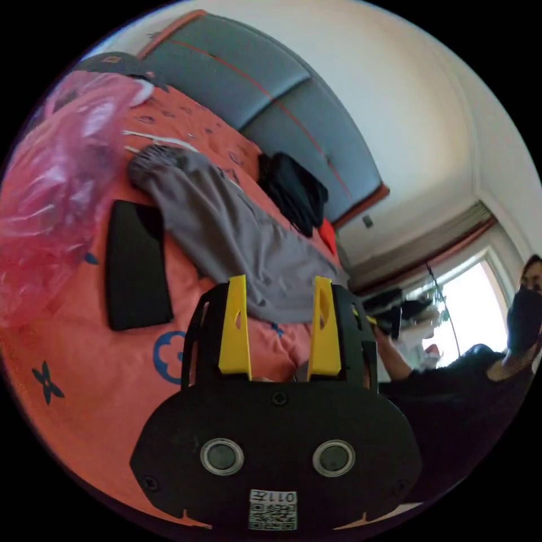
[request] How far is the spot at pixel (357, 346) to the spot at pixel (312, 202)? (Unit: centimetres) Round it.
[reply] about 85 centimetres
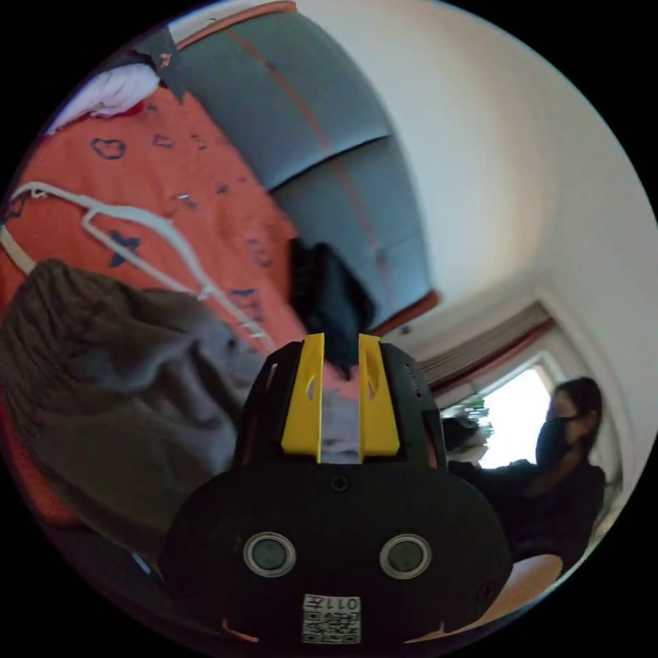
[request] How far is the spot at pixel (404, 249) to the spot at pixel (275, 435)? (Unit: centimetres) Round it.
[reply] about 116 centimetres
